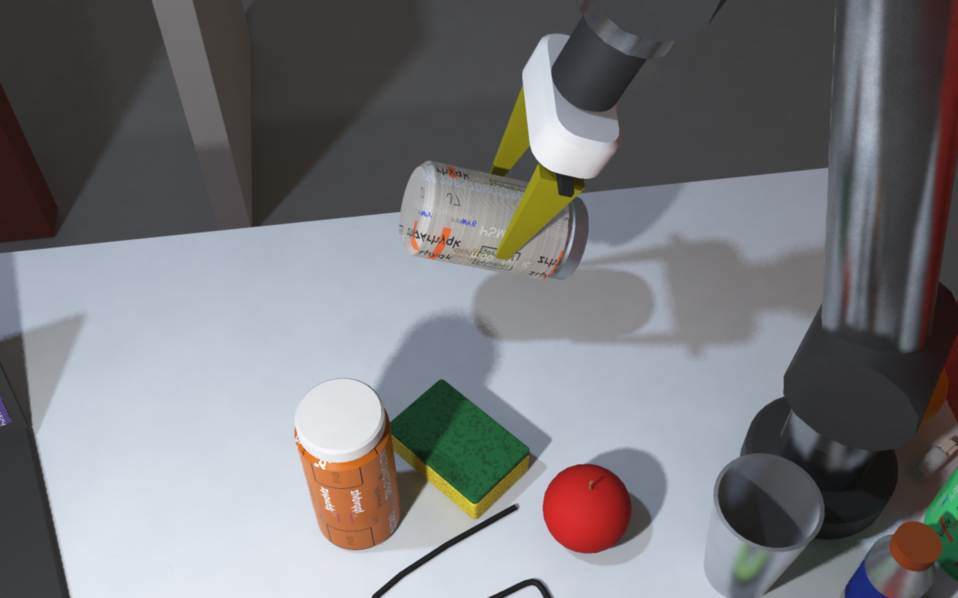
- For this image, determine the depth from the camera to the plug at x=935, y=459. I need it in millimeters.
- around 847 mm
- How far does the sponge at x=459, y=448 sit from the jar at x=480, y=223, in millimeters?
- around 179 mm
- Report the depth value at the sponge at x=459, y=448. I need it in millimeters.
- around 831 mm
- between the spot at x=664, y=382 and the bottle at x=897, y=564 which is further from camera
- the spot at x=664, y=382
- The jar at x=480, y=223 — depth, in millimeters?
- around 805 mm
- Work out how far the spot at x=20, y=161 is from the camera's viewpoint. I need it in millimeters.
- around 1796 mm
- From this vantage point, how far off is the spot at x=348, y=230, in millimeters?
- around 1019 mm
